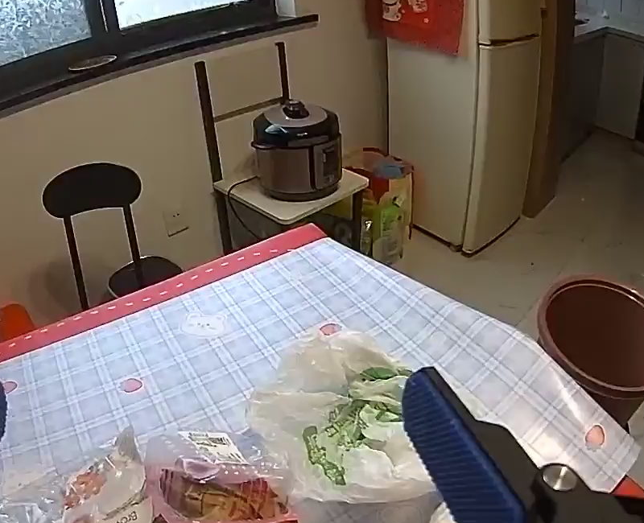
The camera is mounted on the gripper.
Estimate depth: the spot at pixel (x=90, y=118). I need it in metres. Digits only.
=> 1.29
Compute the depth of the spot at pixel (x=401, y=18) in camera coordinates. I need it in metres. Digits only.
=> 1.70
what's the real distance the spot at pixel (x=132, y=480) to the spot at pixel (x=330, y=166)
I need it in metres. Digits only.
=> 1.24
What's the range from the camera to the spot at pixel (x=313, y=240), in metres? Digits only.
=> 0.85
I need to know: is the spot at pixel (x=524, y=393) over 0.9 metres from the camera?
=> No.
Could you figure out which of the spot at pixel (x=330, y=166) and the spot at pixel (x=479, y=244) is farther away?
=> spot at pixel (x=479, y=244)
Looking at this photo, what's the depth of the spot at pixel (x=132, y=480), in metres? Digits only.
=> 0.40
